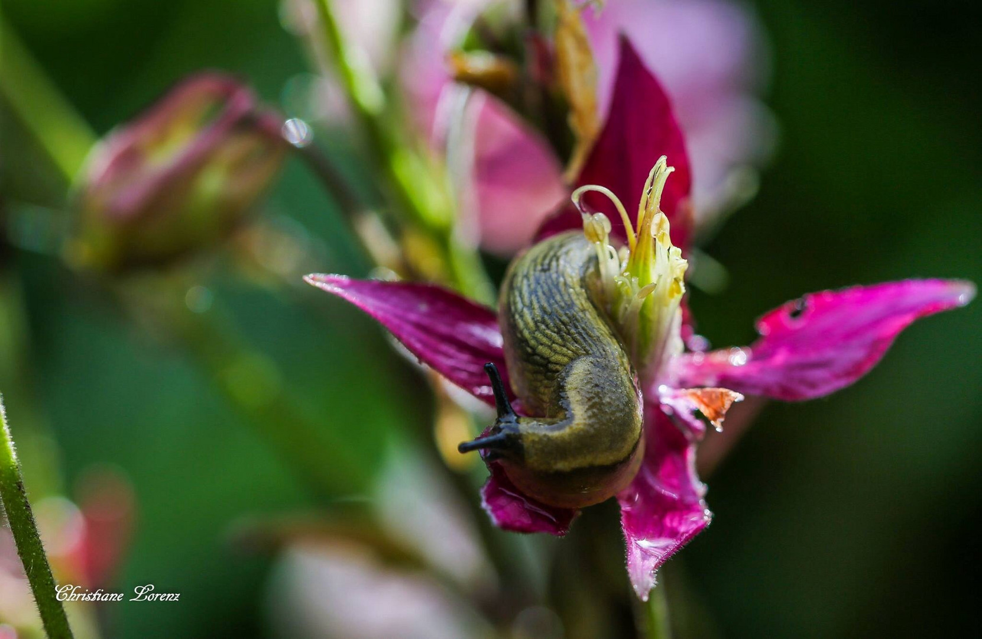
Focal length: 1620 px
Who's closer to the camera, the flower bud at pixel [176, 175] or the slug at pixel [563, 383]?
the slug
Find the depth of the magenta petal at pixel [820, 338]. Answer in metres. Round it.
roughly 0.11 m
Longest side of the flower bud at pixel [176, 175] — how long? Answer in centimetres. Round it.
roughly 2 cm
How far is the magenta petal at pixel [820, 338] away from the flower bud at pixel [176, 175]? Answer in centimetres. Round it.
roughly 5 cm
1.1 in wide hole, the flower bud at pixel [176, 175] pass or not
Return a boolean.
true
